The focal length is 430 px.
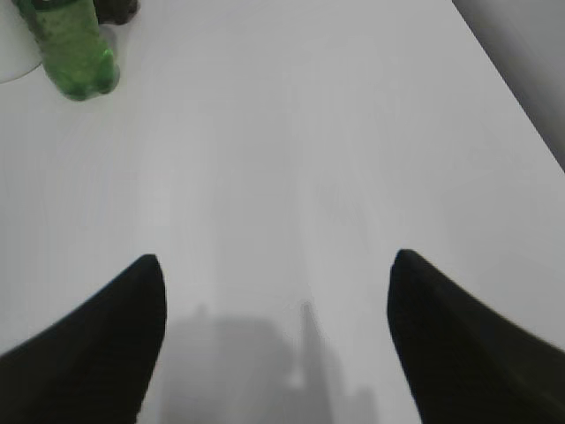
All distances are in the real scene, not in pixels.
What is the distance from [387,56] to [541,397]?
1.294 feet

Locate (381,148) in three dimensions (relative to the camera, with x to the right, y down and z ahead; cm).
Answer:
(7.7, -3.7, 34.4)

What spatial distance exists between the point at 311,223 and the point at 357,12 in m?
0.274

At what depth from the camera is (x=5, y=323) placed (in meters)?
0.258

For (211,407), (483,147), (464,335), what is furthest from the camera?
(483,147)

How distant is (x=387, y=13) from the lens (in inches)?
18.15

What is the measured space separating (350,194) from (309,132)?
0.069 metres

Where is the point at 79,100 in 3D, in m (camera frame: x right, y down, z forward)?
(-0.176, -0.082, 0.373)

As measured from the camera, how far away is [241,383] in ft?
0.783

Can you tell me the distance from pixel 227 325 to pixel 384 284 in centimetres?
10.0

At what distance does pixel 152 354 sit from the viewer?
109 millimetres

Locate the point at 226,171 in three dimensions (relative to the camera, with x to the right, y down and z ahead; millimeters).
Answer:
(-44, -18, 329)

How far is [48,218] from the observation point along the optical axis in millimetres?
303

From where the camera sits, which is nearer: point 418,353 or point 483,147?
point 418,353

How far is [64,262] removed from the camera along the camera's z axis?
0.926 feet

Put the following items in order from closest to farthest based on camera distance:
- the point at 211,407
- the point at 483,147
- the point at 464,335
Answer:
the point at 464,335
the point at 211,407
the point at 483,147

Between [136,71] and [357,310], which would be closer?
[357,310]

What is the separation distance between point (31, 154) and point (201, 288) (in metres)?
0.183

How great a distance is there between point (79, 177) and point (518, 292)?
0.313 m

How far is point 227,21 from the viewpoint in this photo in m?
0.453

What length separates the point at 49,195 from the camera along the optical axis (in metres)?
0.315

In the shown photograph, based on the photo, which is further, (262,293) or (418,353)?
(262,293)

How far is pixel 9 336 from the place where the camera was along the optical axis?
0.831 feet
